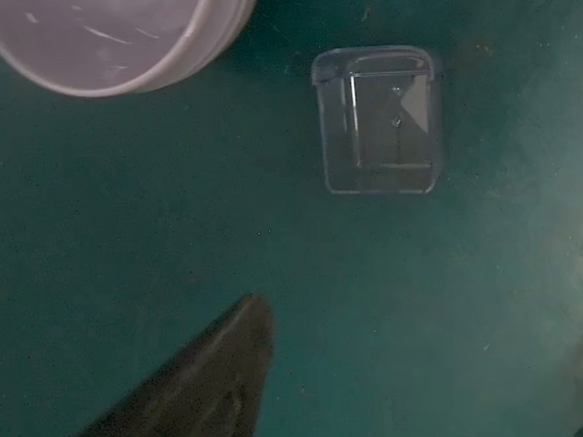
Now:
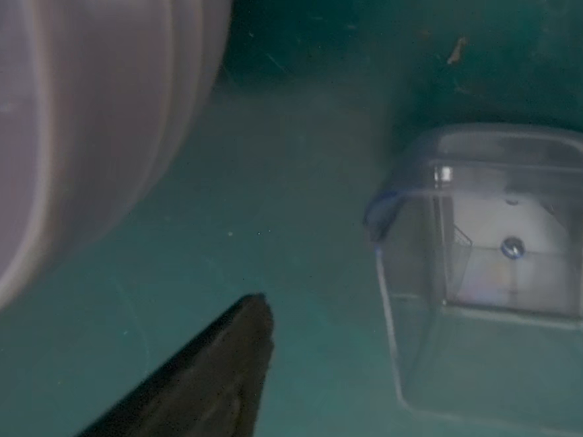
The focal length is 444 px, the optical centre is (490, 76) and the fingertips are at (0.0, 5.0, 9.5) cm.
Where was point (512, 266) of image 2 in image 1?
[396, 132]
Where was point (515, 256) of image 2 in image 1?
[397, 125]
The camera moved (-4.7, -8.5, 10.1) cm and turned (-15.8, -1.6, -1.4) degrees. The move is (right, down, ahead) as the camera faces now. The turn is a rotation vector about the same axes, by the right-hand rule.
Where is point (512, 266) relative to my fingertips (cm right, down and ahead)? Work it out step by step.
In image 1: (396, 132)
Lens distortion: small
With the camera's turn undone = (396, 132) rotated by (15.8, 1.6, 1.4) degrees = (409, 7)
Parallax in y = 7 - 266 = -259 px
Pixels from centre = 7 - 76 = -69 px
Depth = (focal length × move down - pixels from centre × move ahead) / parallax = (444 × (-8.5) - (-69) × 10.1) / (-259) = (-3774 - (-696.9)) / (-259) = -3077.1 / (-259) = 11.9 cm
Right of the camera ≈ 0.6 cm
Down from the camera ≈ 4.8 cm
Offset = (right, down, depth) - fingertips = (0.6, 4.8, 11.9) - (0.0, 5.0, 9.5) = (0.6, -0.2, 2.4) cm
Between the fingers? no
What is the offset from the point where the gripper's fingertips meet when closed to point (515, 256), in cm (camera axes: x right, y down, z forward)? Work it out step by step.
In image 1: (397, 125)
Lens distortion: small
With the camera's turn undone = (397, 125) rotated by (15.8, 1.6, 1.4) degrees = (410, 0)
Parallax in y = 0 - 256 = -256 px
Pixels from centre = 0 - 76 = -76 px
Depth = (focal length × move down - pixels from centre × move ahead) / parallax = (444 × (-8.5) - (-76) × 10.1) / (-256) = (-3774 - (-767.6)) / (-256) = -3006.4 / (-256) = 11.7 cm
Right of the camera ≈ 0.6 cm
Down from the camera ≈ 4.4 cm
Offset = (right, down, depth) - fingertips = (0.6, 4.4, 11.7) - (0.0, 5.0, 9.5) = (0.6, -0.6, 2.2) cm
Between the fingers? no
